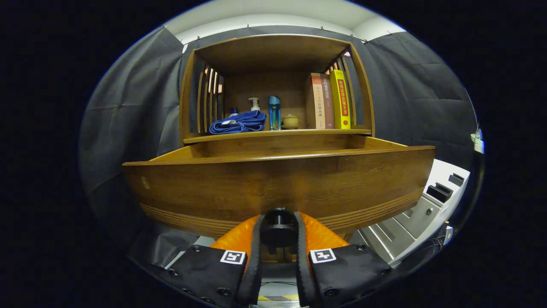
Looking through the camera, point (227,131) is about 17.4 in away.
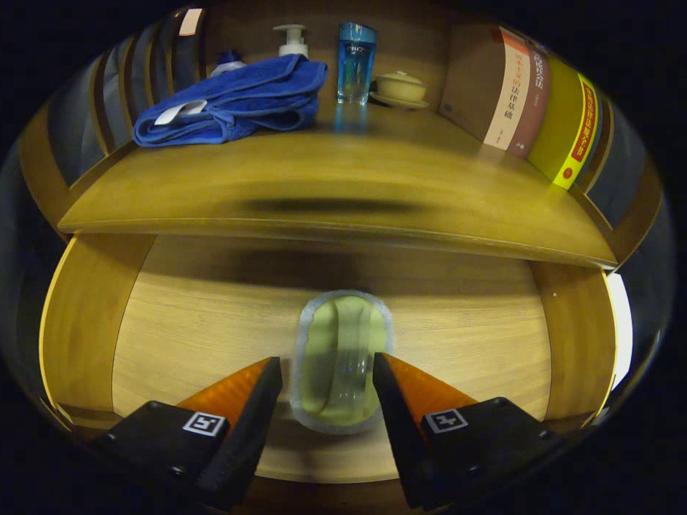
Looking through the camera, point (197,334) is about 6.8 in away.
